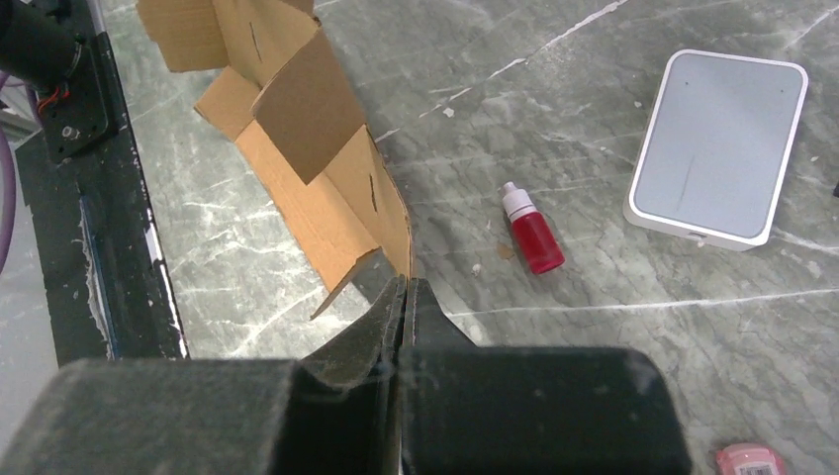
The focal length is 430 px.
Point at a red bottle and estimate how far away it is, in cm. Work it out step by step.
Position in the image: (531, 236)
Endpoints: (506, 183), (551, 269)
Size in the image = √((551 − 506)² + (269 − 183)²) = 97 px
True size ≈ 5.9 cm
Depth = focal length × true size / size in the image = 430 × 5.9 / 97 = 26.2 cm
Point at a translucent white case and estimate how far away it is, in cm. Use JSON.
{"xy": [717, 148], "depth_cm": 23.1}
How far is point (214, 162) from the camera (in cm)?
35.0
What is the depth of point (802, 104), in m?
0.23
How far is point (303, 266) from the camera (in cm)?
30.9
